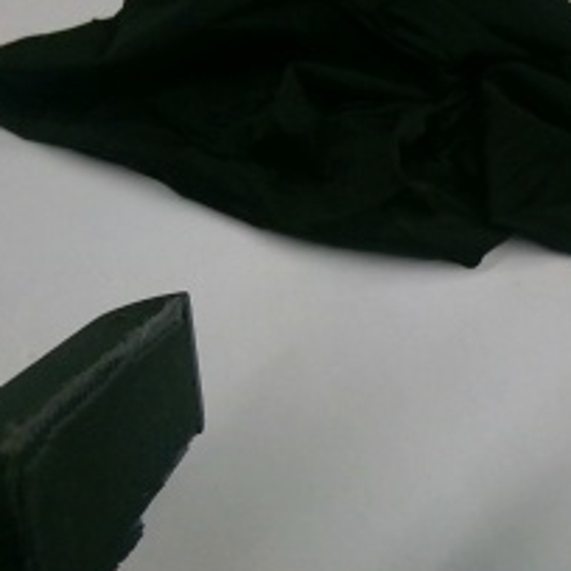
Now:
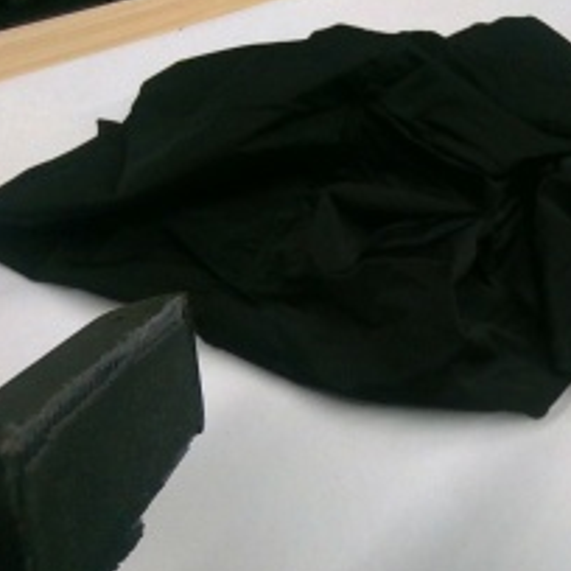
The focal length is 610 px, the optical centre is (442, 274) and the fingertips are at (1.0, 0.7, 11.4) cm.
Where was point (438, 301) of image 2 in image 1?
[382, 151]
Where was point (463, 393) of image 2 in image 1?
[402, 235]
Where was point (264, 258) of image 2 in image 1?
[235, 130]
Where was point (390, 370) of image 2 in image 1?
[337, 211]
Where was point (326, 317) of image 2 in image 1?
[284, 172]
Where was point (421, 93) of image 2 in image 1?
out of view
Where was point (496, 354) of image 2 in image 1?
[436, 211]
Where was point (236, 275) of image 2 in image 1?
[208, 141]
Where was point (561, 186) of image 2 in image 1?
[504, 74]
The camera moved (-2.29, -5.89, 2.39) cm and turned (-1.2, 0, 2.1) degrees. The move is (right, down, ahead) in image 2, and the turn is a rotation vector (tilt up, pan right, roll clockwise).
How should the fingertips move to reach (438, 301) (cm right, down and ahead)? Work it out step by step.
Match in image 1: (382, 151)
Lens distortion: small
Corrected for the turn = (382, 151) rotated by (1.2, 0, -2.1) degrees = (377, 140)
Shift in y = 140 - 301 = -161 px
Pixels from centre = 140 - 274 = -134 px
Depth = (focal length * move down - pixels from centre * move ahead) / shift = (610 * (-5.89) - (-134) * 2.39) / (-161) = (-3592.9 - (-320.26)) / (-161) = -3272.64 / (-161) = 20.3 cm
Right of the camera = (x - centre x) * depth / focal length = (438 - 442) * 20.3 / 610 = -0.1 cm
Down from the camera = (y - centre y) * depth / focal length = (301 - 274) * 20.3 / 610 = 0.9 cm
From the fingertips = (right, down, depth) - fingertips = (-0.1, 0.9, 20.3) - (1.0, 0.7, 11.4) = (-1.1, 0.2, 8.9) cm
Between the fingers? no
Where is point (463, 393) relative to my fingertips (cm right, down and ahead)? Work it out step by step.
Match in image 1: (402, 235)
Lens distortion: small
Corrected for the turn = (402, 235) rotated by (1.2, 0, -2.1) degrees = (400, 224)
Shift in y = 224 - 393 = -169 px
Pixels from centre = 224 - 274 = -50 px
Depth = (focal length * move down - pixels from centre * move ahead) / shift = (610 * (-5.89) - (-50) * 2.39) / (-169) = (-3592.9 - (-119.5)) / (-169) = -3473.4 / (-169) = 20.6 cm
Right of the camera = (x - centre x) * depth / focal length = (463 - 442) * 20.6 / 610 = 0.7 cm
Down from the camera = (y - centre y) * depth / focal length = (393 - 274) * 20.6 / 610 = 4.0 cm
From the fingertips = (right, down, depth) - fingertips = (0.7, 4.0, 20.6) - (1.0, 0.7, 11.4) = (-0.3, 3.3, 9.2) cm
Between the fingers? no
